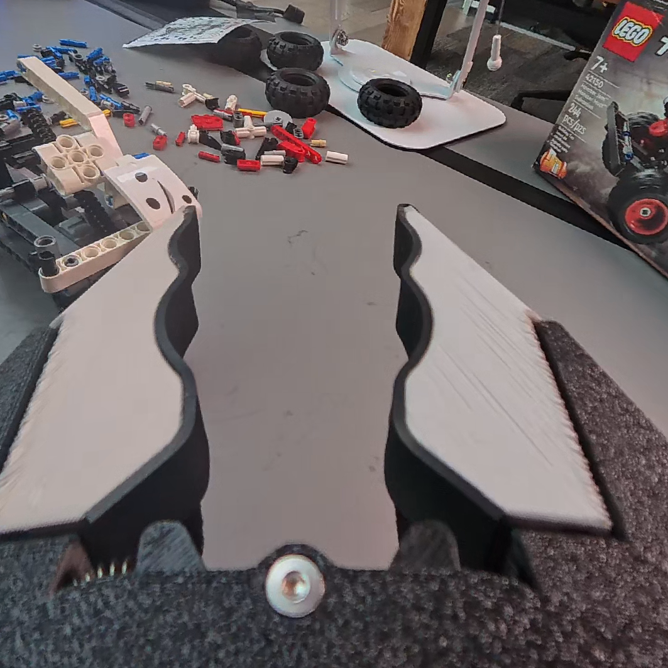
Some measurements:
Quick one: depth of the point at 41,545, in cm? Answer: Around 6.1 cm.
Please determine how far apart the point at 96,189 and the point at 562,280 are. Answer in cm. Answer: I'd say 27.7 cm.
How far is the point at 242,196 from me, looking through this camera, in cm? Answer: 32.3 cm.
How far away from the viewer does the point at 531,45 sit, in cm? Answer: About 312.1 cm.
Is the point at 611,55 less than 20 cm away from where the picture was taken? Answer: No
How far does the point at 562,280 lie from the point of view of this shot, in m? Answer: Around 0.330 m.
